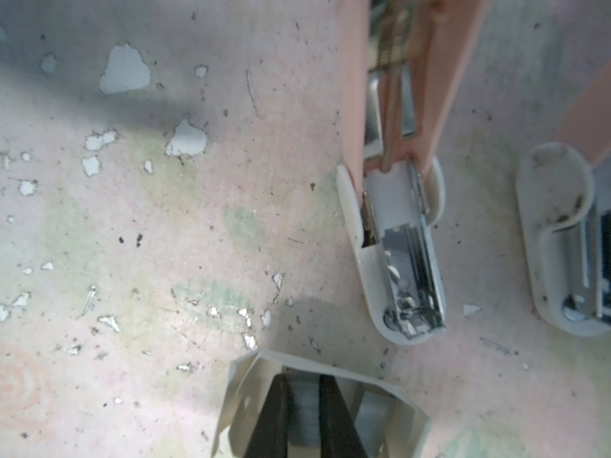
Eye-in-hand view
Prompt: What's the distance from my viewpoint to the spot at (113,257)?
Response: 0.107 meters.

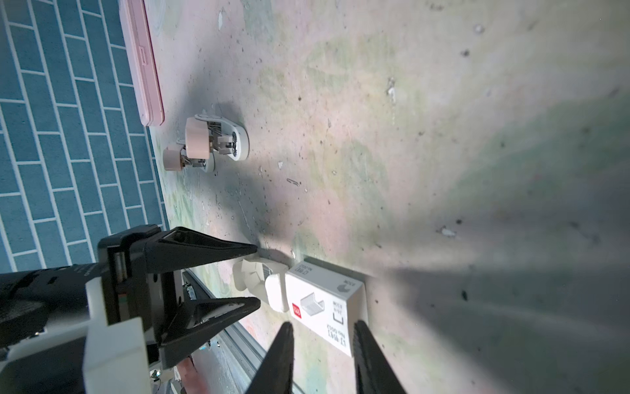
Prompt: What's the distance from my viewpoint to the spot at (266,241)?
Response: 0.197 meters.

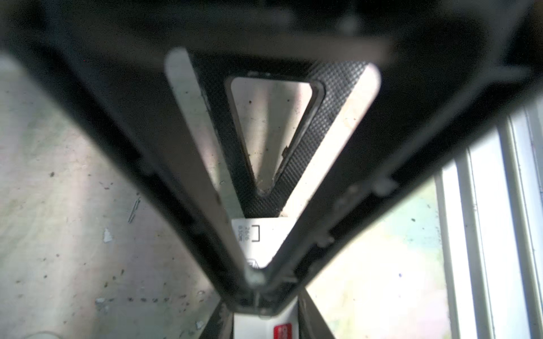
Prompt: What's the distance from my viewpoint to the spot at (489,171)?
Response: 0.113 meters.

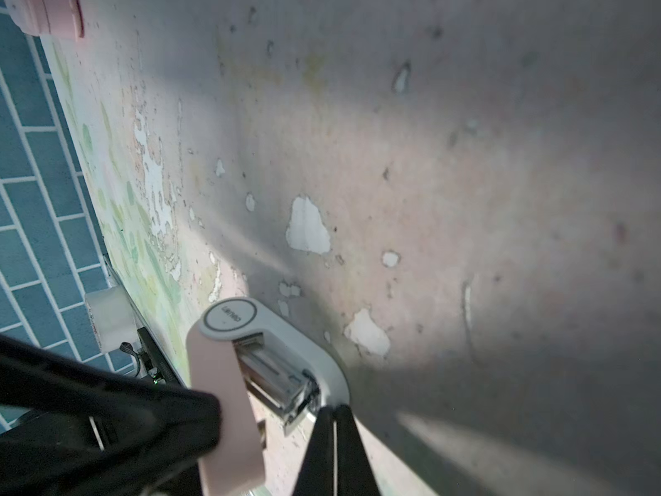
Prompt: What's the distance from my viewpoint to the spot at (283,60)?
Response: 0.077 meters.

